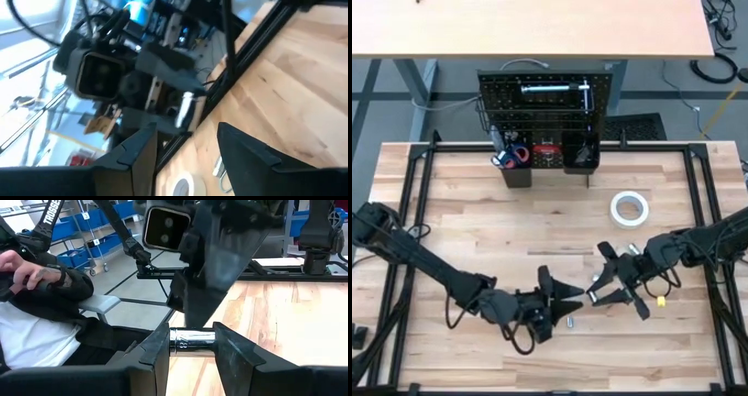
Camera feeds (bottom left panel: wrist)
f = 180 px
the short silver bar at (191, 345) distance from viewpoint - 0.092 m
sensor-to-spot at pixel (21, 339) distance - 0.538 m
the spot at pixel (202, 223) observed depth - 0.140 m
